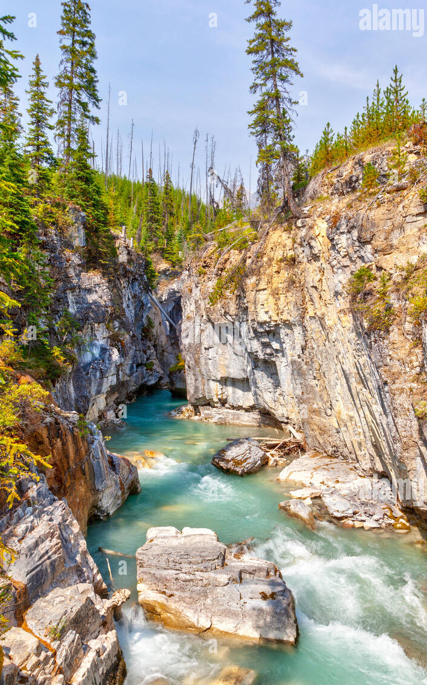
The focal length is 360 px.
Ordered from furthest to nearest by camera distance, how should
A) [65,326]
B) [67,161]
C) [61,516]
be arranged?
[67,161]
[65,326]
[61,516]

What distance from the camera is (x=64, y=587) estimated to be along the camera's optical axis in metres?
7.52

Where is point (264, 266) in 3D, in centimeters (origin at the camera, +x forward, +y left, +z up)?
(2165, -300, 445)

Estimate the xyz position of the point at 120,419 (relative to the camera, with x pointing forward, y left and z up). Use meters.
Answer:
(27.86, 7.28, -6.02)

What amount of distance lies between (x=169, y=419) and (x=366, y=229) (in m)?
20.3

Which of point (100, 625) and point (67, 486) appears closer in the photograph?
point (100, 625)

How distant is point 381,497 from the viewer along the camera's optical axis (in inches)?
523

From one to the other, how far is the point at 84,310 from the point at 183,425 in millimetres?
10778

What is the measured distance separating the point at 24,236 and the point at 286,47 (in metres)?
16.7

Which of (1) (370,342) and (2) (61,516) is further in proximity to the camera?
(1) (370,342)

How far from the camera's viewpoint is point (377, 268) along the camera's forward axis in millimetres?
13278

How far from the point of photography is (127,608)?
8.85m

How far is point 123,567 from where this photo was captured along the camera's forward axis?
1059 cm

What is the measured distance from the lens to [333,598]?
9466 mm

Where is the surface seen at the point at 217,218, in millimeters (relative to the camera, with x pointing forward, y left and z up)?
(32903, -325, 11066)

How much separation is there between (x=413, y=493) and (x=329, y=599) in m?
4.46

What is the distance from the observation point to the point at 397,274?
12.4 m

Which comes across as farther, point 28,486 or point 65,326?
point 65,326

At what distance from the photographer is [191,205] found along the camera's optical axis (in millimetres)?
61301

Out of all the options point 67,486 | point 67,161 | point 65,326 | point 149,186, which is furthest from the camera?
point 149,186

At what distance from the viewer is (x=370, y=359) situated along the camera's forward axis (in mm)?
12981

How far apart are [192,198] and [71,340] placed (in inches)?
2035

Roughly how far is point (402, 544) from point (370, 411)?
14.9 feet
